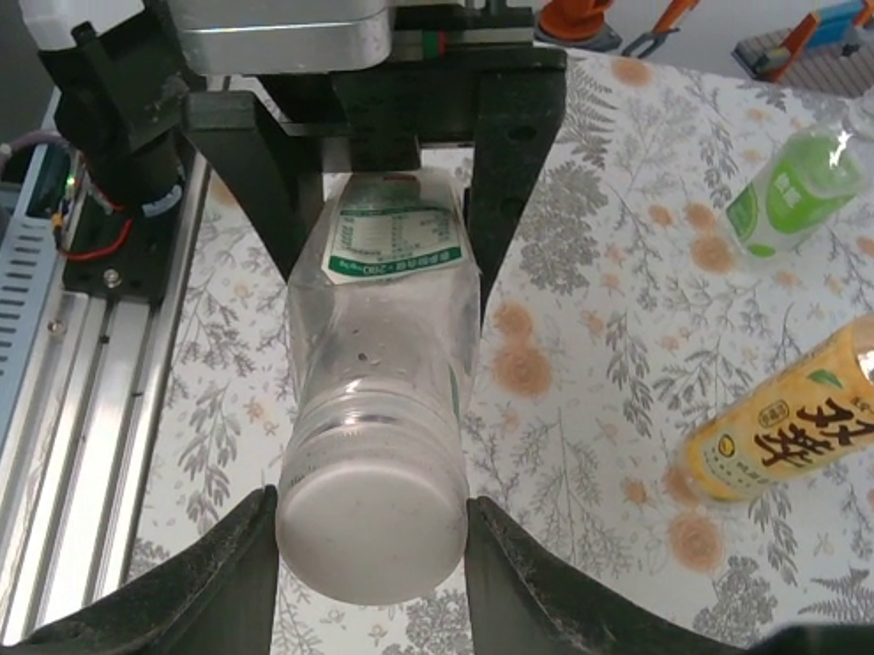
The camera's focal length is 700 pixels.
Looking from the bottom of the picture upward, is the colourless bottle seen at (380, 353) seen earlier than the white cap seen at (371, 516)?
no
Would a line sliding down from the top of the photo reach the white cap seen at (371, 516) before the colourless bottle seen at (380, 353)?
no
